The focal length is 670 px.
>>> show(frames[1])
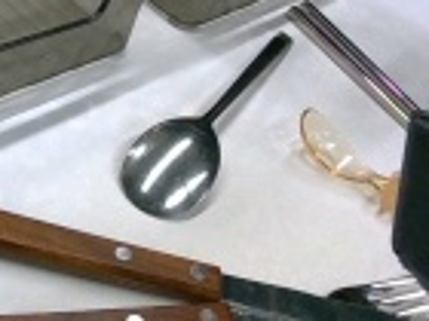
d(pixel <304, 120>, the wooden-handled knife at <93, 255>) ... 0.151 meters
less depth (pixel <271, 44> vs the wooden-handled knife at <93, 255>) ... The wooden-handled knife at <93, 255>
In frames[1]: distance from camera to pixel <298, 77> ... 0.380 meters
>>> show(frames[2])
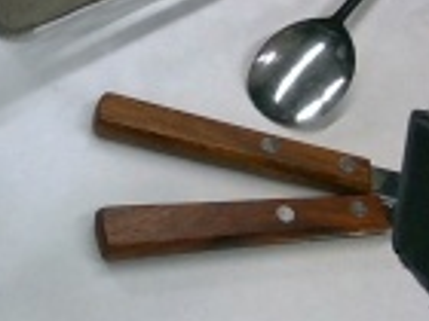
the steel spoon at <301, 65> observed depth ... 0.267 meters
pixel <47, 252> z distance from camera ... 0.205 meters
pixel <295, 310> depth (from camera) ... 0.220 meters
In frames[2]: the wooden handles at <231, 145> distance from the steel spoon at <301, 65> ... 0.053 meters
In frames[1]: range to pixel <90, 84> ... 0.312 meters
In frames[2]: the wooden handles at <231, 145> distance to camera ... 0.235 meters
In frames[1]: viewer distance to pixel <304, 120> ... 0.344 meters
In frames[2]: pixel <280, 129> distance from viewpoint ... 0.260 meters
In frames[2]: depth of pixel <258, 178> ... 0.244 meters
